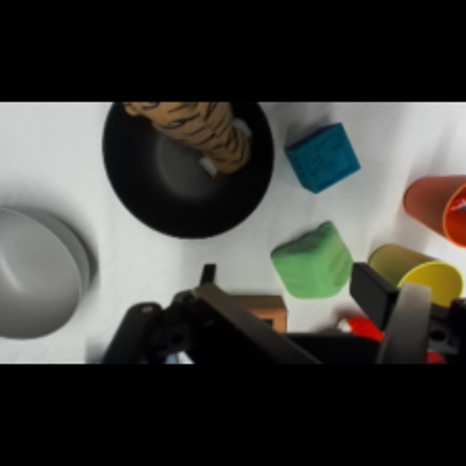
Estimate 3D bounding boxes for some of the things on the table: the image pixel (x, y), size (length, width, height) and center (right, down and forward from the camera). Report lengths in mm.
1. green block: [317, 265], [97, 79, 48], [110, 43, 339] mm

